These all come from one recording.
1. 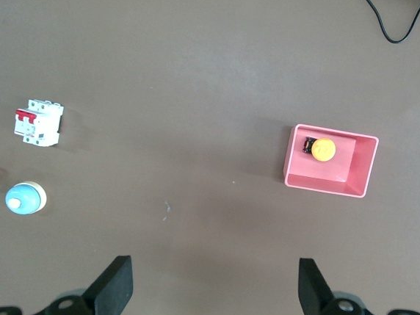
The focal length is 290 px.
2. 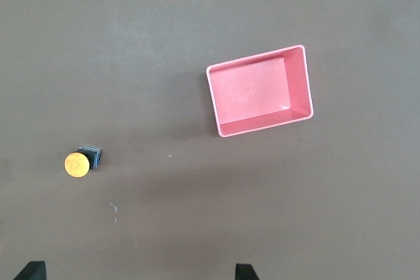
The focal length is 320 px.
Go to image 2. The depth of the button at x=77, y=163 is 49.8 cm.
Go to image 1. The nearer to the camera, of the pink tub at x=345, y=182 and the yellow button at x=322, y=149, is the yellow button.
